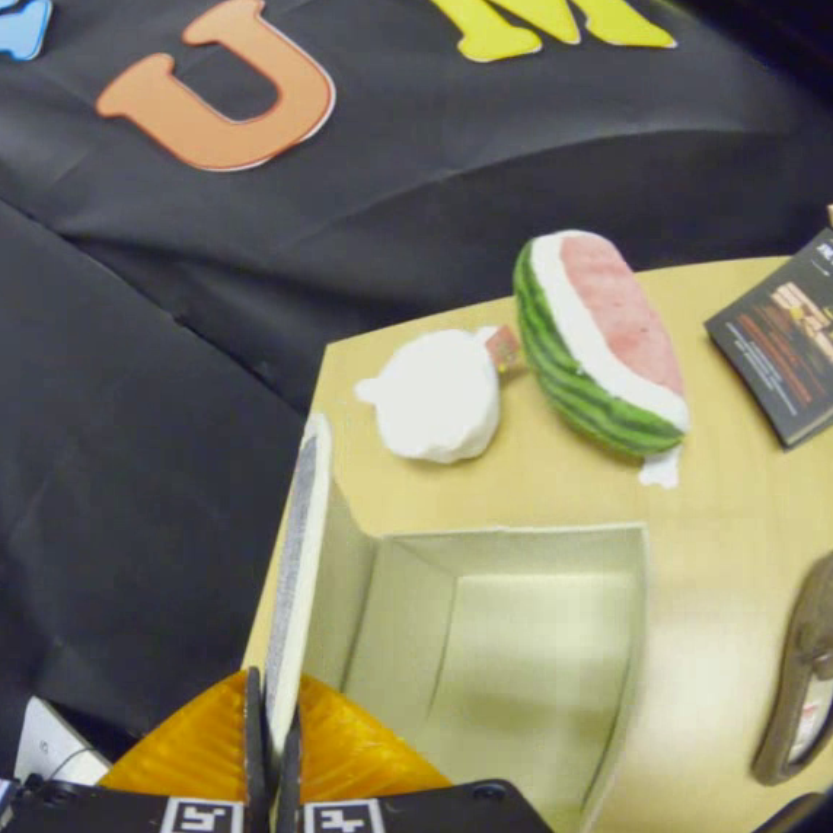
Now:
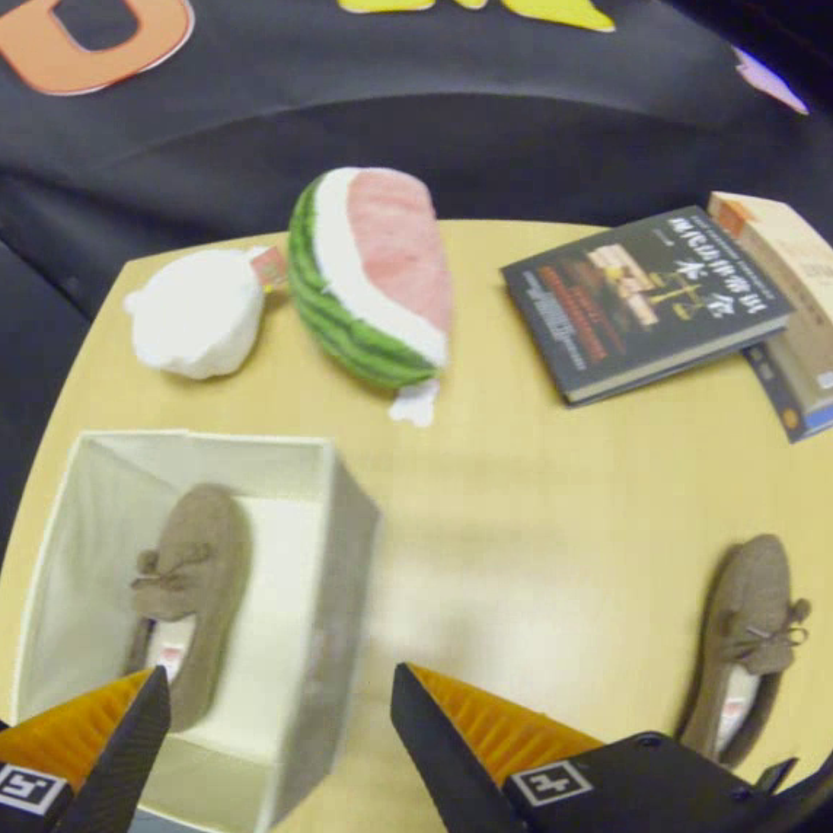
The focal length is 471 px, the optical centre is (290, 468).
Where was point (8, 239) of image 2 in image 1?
[195, 326]
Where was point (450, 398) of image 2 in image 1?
[689, 457]
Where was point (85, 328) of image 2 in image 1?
[297, 415]
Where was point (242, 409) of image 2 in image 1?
[497, 489]
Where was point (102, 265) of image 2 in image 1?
[297, 348]
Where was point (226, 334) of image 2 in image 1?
[480, 419]
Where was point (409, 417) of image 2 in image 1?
[657, 480]
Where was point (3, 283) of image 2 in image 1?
[196, 371]
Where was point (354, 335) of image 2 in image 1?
[612, 413]
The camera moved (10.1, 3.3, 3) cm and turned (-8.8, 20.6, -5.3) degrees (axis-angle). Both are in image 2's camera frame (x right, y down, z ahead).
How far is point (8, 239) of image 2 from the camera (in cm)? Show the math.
In image 1: (195, 326)
Lens distortion: too large to triangulate
Estimated depth ≈ 72.9 cm
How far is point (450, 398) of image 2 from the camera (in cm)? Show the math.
In image 1: (689, 457)
Lens distortion: too large to triangulate
Estimated depth ≈ 41.4 cm
